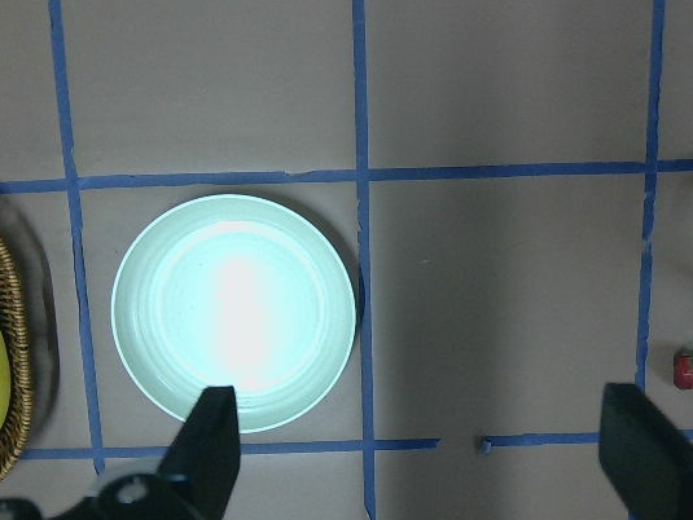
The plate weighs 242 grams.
Is it more than 300 millimetres from the camera to the plate at pixel (236, 311)? Answer: Yes
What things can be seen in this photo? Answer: A plate, part of a woven basket, a small red object, tape lines and gripper fingers
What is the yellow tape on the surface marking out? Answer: The tape is blue, not yellow; it marks out a grid.
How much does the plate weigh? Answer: The plate weighs 242 grams.
What is the distance between the spot at (53, 465) and the plate at pixel (236, 311), measured point to point? Reply in plain English. Answer: Roughly 218 millimetres.
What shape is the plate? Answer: Round
